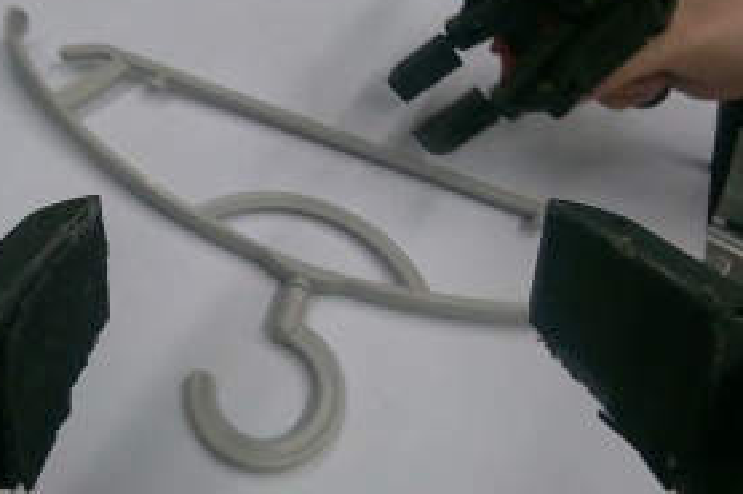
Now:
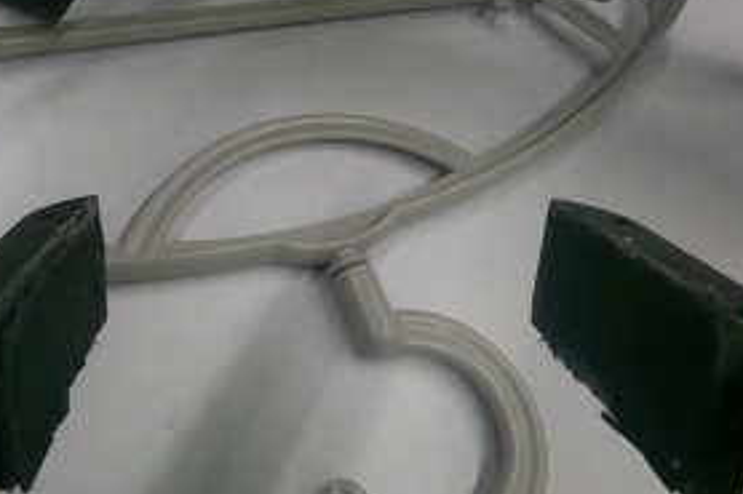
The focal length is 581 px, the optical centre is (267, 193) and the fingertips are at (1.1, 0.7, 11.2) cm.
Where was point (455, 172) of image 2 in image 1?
[406, 286]
